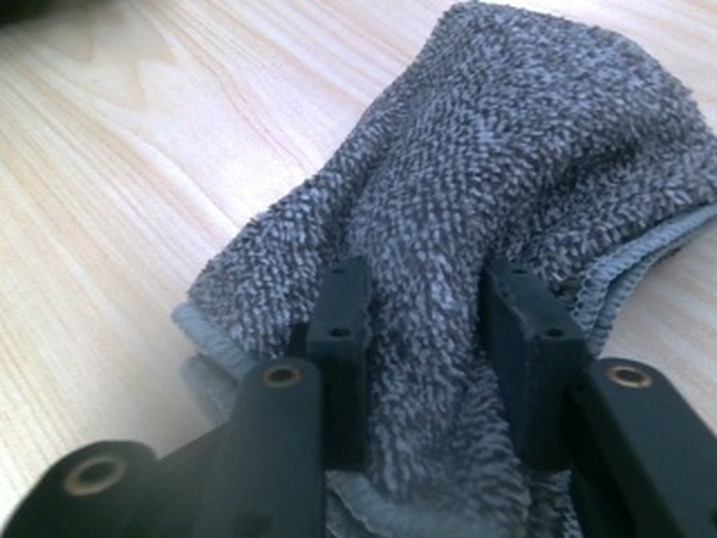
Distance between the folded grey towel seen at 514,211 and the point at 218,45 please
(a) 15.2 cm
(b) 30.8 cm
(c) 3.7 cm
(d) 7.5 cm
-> a
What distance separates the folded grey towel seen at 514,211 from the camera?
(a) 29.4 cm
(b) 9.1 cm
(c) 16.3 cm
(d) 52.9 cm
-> b
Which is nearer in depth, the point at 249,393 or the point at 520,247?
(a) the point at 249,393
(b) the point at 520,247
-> a
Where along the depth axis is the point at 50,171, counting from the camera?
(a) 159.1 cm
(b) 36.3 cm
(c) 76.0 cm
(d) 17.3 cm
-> d
